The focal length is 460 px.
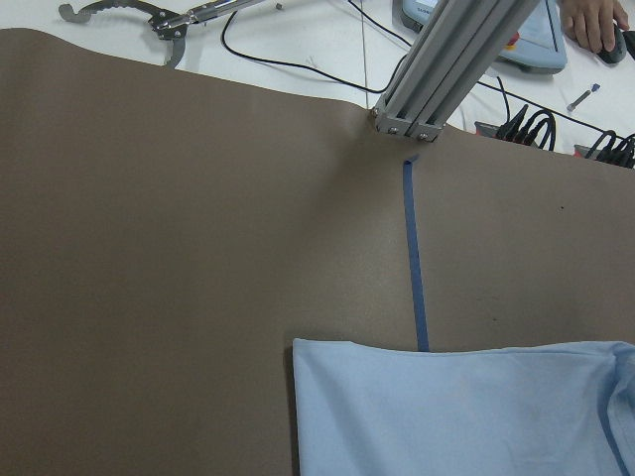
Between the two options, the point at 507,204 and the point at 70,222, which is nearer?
the point at 70,222

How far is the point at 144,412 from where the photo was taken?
0.990ft

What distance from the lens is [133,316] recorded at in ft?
1.071

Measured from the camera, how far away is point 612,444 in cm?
38.8

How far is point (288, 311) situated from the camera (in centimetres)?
36.1

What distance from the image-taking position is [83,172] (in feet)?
1.196

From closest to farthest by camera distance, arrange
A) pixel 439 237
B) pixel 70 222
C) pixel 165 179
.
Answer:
pixel 70 222 < pixel 165 179 < pixel 439 237

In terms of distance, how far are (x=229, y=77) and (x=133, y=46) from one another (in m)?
0.120

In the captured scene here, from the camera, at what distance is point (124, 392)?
0.996 feet

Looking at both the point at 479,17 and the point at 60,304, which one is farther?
the point at 479,17

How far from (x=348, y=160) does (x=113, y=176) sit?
8.24 inches

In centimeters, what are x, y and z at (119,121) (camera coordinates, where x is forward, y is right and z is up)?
(39.3, -16.9, 10.2)

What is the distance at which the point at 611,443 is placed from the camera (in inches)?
15.28

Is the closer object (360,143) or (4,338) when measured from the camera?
(4,338)

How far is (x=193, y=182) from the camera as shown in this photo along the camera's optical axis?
388mm

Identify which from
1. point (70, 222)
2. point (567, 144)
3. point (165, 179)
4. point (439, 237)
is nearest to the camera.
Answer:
point (70, 222)

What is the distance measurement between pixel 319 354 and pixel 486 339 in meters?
0.153

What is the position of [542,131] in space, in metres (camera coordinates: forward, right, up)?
(0.639, 0.311, 0.152)

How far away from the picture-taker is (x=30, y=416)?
0.283 metres

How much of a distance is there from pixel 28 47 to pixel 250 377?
343 mm

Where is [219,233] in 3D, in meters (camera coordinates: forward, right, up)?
(0.374, -0.079, 0.006)

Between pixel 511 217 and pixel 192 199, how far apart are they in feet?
1.032

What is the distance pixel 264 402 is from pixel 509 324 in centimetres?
23.0
